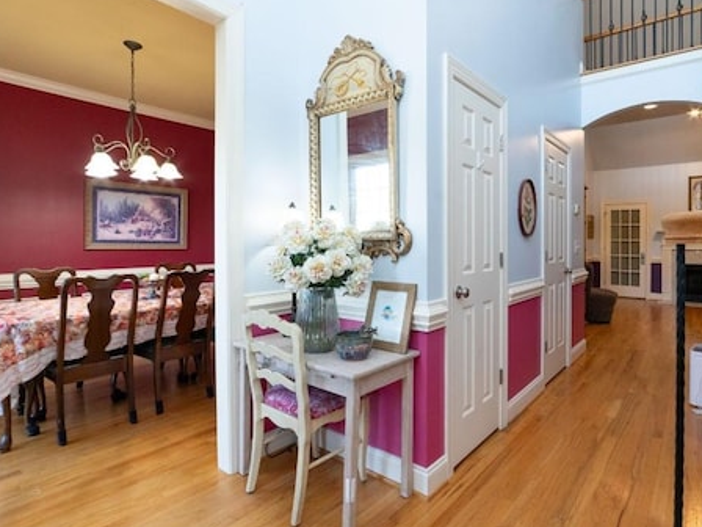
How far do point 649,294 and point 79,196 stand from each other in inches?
385

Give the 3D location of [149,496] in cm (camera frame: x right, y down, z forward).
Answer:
(-96, 113, 212)

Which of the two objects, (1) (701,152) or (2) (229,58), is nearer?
(2) (229,58)

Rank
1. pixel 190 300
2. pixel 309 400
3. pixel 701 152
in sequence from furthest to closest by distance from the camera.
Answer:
pixel 701 152 > pixel 190 300 > pixel 309 400

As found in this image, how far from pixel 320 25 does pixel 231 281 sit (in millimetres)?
1549

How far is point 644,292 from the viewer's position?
824 cm

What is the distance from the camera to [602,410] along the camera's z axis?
2.87 m

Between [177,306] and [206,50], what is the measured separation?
7.27 ft

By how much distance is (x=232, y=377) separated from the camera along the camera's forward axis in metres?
2.33

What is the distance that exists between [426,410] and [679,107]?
509 centimetres

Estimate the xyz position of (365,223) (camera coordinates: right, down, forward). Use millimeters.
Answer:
(94, -212, 2281)

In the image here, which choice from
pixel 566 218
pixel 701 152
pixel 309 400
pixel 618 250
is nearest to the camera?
pixel 309 400

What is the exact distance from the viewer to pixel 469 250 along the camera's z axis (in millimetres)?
2350

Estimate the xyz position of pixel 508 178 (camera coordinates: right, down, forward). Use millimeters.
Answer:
(1095, -584, 2805)

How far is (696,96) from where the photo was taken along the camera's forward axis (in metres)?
3.95

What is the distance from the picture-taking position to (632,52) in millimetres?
6452

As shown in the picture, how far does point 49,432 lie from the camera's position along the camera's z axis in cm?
290

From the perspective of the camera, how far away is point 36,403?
3045 millimetres

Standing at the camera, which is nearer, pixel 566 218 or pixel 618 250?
pixel 566 218

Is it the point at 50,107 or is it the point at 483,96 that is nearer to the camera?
the point at 483,96

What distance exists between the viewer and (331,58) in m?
2.40

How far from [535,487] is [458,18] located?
2.50 metres

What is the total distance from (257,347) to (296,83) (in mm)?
1535
